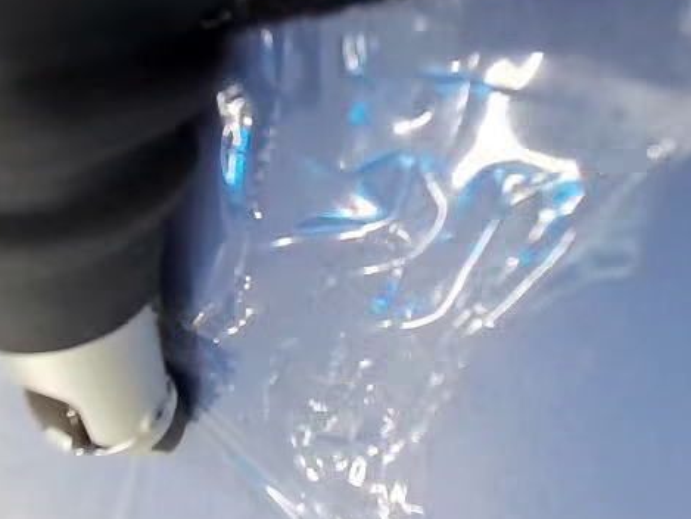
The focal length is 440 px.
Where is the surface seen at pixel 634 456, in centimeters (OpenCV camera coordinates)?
(9.8, 6.7, 16.1)

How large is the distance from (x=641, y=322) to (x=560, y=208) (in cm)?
4.3

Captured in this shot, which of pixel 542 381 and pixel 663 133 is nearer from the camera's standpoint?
pixel 663 133

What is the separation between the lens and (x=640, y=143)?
13.7 cm

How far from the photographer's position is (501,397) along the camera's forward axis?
172mm

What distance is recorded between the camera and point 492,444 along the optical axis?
177 mm

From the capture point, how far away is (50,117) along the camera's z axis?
0.372 ft

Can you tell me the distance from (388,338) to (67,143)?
13.0 centimetres

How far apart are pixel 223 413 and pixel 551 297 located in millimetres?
158

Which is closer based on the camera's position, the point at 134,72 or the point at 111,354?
the point at 134,72

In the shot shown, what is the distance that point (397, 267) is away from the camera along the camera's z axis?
171mm

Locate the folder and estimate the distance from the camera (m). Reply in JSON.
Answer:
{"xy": [509, 333], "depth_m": 0.165}

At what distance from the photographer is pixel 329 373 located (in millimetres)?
193

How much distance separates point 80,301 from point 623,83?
0.19 metres

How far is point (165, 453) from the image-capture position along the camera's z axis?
0.24 metres

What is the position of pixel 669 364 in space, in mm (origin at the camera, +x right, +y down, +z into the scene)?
(101, 33, 149)

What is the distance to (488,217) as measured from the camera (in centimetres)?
15.6

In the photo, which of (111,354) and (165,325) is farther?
(165,325)
